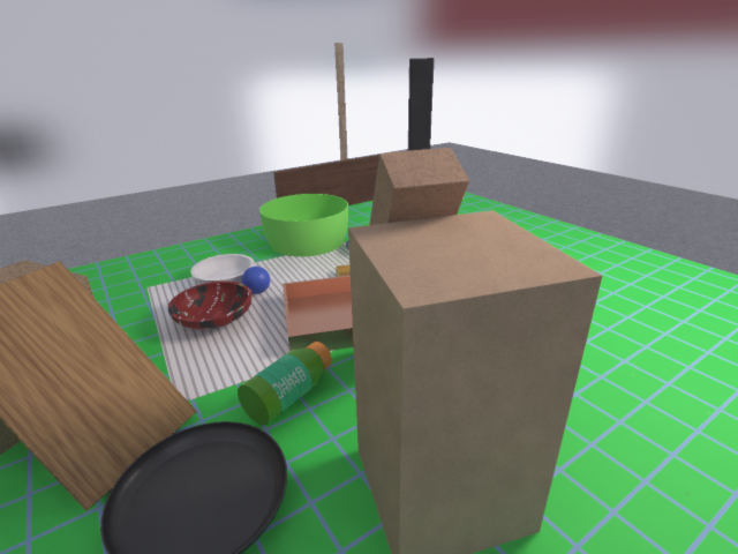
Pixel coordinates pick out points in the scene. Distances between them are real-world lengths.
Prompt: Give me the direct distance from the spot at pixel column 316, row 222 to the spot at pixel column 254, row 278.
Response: 16 centimeters

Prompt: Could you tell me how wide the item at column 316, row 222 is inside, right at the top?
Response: 15 centimeters

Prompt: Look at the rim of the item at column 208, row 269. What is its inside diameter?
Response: 8 centimeters

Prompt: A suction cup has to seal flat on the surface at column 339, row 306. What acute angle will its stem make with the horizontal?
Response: 90 deg

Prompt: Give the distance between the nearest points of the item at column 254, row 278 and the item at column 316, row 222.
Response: 10 centimeters

